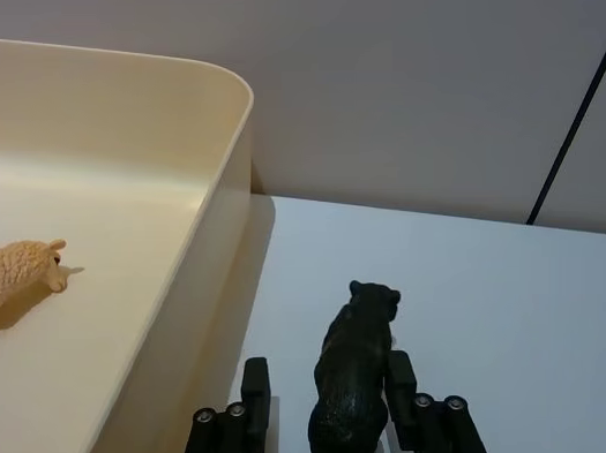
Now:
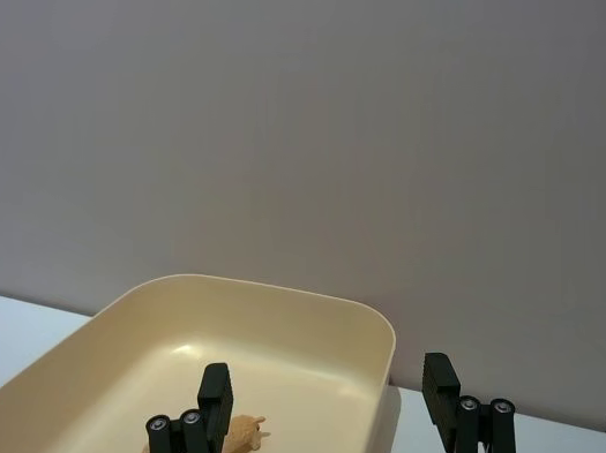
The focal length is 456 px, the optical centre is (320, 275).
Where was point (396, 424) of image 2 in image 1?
[268, 239]
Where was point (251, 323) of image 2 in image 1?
[38, 116]
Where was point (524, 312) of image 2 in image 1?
[436, 58]
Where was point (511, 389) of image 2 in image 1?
[417, 183]
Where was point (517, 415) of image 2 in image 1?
[425, 215]
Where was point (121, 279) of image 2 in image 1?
out of view
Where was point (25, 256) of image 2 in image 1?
out of view
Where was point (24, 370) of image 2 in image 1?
out of view
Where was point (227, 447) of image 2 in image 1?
out of view
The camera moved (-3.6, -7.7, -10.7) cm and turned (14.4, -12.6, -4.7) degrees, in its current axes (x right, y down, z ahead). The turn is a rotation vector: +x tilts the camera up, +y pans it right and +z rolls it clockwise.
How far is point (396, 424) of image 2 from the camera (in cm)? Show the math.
Match in image 1: (268, 239)
Lens distortion: small
With the camera's turn undone = (268, 239) rotated by (-14.4, 12.6, 4.7) degrees = (367, 355)
Shift in y = 355 - 424 = -69 px
Pixels from centre = 355 - 275 = 80 px
Depth = (focal length * move down - pixels from centre * move ahead) / shift = (456 * (-7.7) - 80 * (-10.7)) / (-69) = (-3511.2 - (-856)) / (-69) = -2655.2 / (-69) = 38.5 cm
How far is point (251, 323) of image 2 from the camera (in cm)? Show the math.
Match in image 1: (38, 116)
Lens distortion: small
With the camera's turn undone = (38, 116) rotated by (-14.4, 12.6, 4.7) degrees = (180, 230)
Shift in y = 230 - 323 = -93 px
Pixels from centre = 230 - 275 = -45 px
Depth = (focal length * move down - pixels from centre * move ahead) / shift = (456 * (-7.7) - (-45) * (-10.7)) / (-93) = (-3511.2 - 481.5) / (-93) = -3992.7 / (-93) = 42.9 cm
